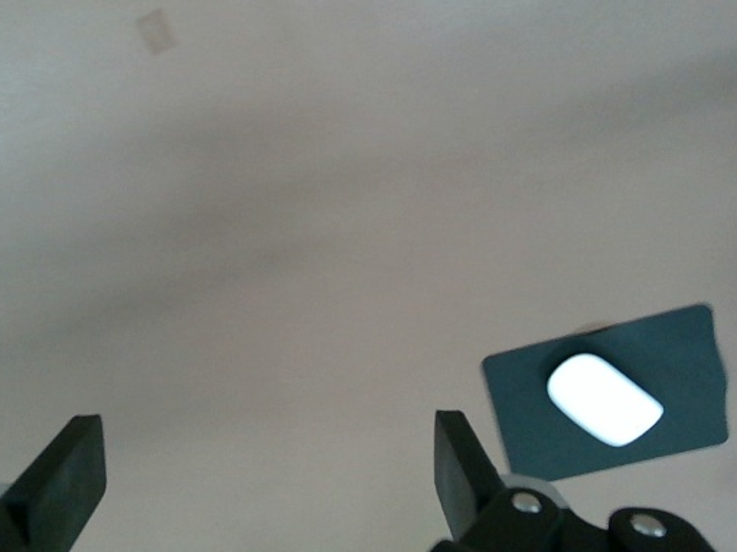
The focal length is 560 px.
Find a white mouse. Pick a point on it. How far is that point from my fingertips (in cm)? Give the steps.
Where the fingertips would meet: pixel (272, 423), depth ~ 16.4 cm
White mouse: pixel (605, 398), depth ~ 49.5 cm
Forward = object depth - fingertip depth = 49.5 - 16.4 = 33.1 cm
Right of the fingertips ~ 27.6 cm
Down from the fingertips ~ 10.4 cm
Total distance = sqrt(forward**2 + right**2 + down**2) = sqrt(33.1**2 + 27.6**2 + 10.4**2) = 44.3 cm
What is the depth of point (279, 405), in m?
0.534
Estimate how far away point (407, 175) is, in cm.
45.4
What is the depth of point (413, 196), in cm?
46.0
